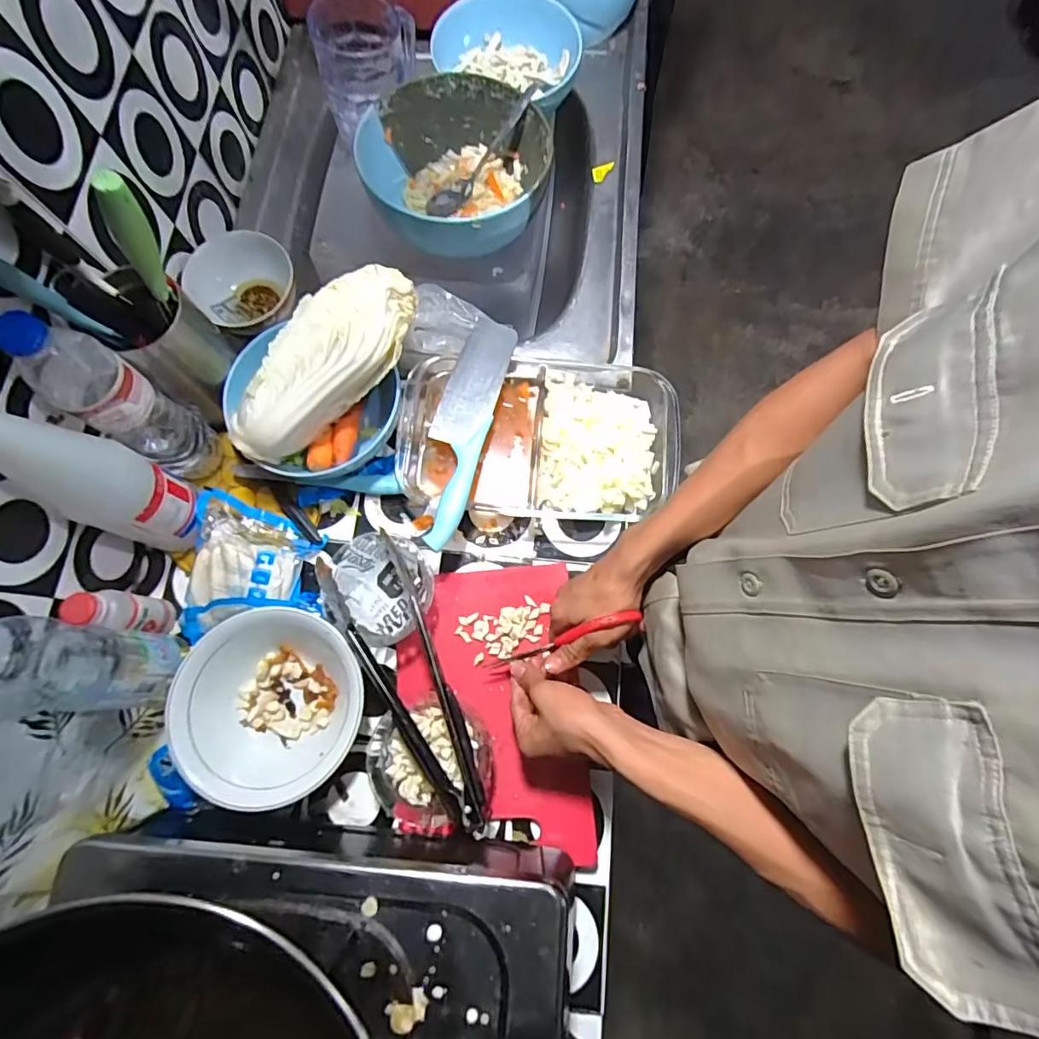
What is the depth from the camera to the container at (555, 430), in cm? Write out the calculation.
Opposite edges: (395, 432), (680, 445)
True size across the view ~ 30.6 cm
Size in pixels = sqrt((680 - 395)**2 + (445 - 432)**2) = 285 px
Focal length ~ 520 px
Distance = focal length * true size / size in pixels = 520 * 30.6 / 285 = 55.8 cm
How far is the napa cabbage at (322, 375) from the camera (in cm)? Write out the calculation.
Opposite edges: (235, 446), (405, 276)
True size across the view ~ 22.4 cm
Size in pixels = sqrt((405 - 235)**2 + (446 - 276)**2) = 240 px
Distance = focal length * true size / size in pixels = 520 * 22.4 / 240 = 48.5 cm
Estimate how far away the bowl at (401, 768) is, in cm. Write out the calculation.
Opposite edges: (431, 697), (431, 832)
True size across the view ~ 12.3 cm
Size in pixels = 832 - 697 = 135 px
Distance = focal length * true size / size in pixels = 520 * 12.3 / 135 = 47.4 cm
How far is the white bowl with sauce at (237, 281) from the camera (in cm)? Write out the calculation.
Opposite edges: (180, 281), (294, 281)
True size across the view ~ 12.4 cm
Size in pixels = 294 - 180 = 114 px
Distance = focal length * true size / size in pixels = 520 * 12.4 / 114 = 56.6 cm
